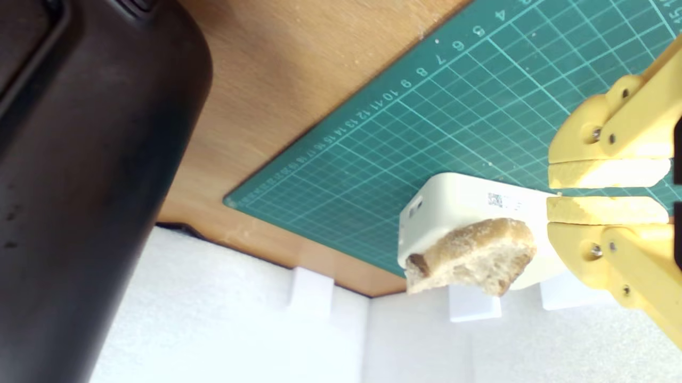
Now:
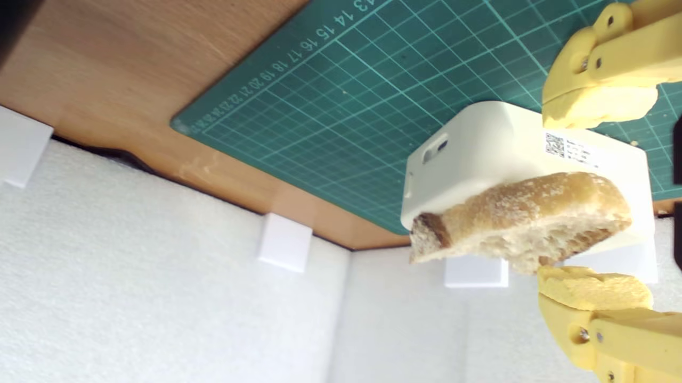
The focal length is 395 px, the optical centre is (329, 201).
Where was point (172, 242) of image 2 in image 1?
[221, 295]
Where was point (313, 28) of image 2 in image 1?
[322, 137]
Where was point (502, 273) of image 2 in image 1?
[493, 304]
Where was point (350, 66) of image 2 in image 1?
[348, 157]
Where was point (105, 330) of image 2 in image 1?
[171, 369]
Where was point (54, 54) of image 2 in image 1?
hidden
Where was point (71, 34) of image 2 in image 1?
hidden
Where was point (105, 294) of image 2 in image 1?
[170, 340]
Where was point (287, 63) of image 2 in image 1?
[306, 157]
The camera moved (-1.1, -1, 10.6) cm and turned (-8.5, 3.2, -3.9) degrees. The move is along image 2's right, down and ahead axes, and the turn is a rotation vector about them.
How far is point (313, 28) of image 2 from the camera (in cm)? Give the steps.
Same point in image 1: (322, 137)
Lens distortion: small
Corrected for the turn = (322, 137) rotated by (8.5, -3.2, 3.9) degrees = (306, 74)
Shift in y = 74 − 28 = 46 px
Pixels from centre = 74 − 201 = -127 px
Depth = (focal length × move down − pixels from centre × move ahead) / shift = (395 × (-1) − (-127) × 10.6) / 46 = (-395 − (-1346.2)) / 46 = 951.2 / 46 = 20.7 cm
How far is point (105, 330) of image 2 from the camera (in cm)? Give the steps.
Same point in image 1: (171, 369)
Lens distortion: small
Corrected for the turn = (171, 369) rotated by (8.5, -3.2, 3.9) degrees = (144, 295)
Shift in x = 144 − 105 = 39 px
Pixels from centre = 144 − 329 = -185 px
Depth = (focal length × move right − pixels from centre × move ahead) / shift = (395 × (-1.1) − (-185) × 10.6) / 39 = (-434.5 − (-1961)) / 39 = 1526.5 / 39 = 39.1 cm
